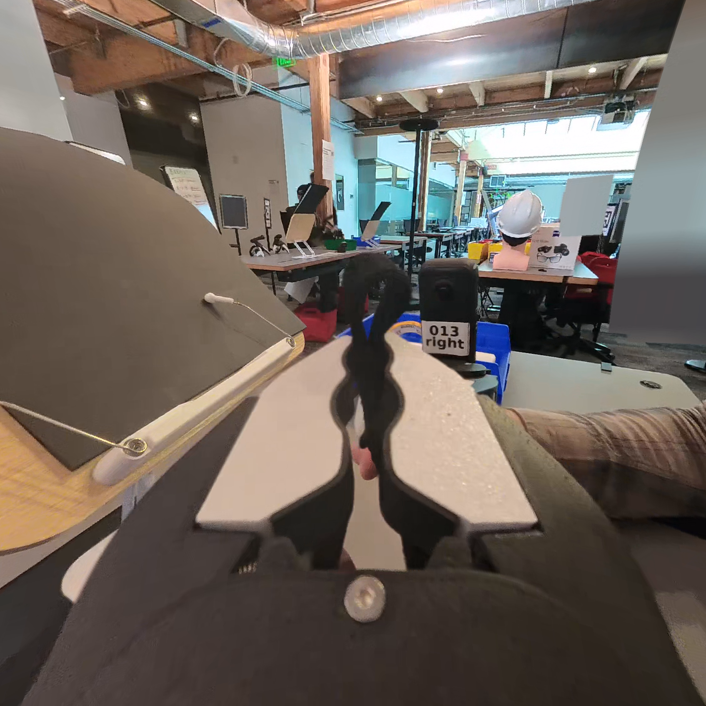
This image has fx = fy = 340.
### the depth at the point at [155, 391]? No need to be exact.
24cm

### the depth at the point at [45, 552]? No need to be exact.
33cm

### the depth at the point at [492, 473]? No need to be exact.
7cm

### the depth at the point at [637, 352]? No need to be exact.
271cm

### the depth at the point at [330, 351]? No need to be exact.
11cm

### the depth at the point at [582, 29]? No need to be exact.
313cm

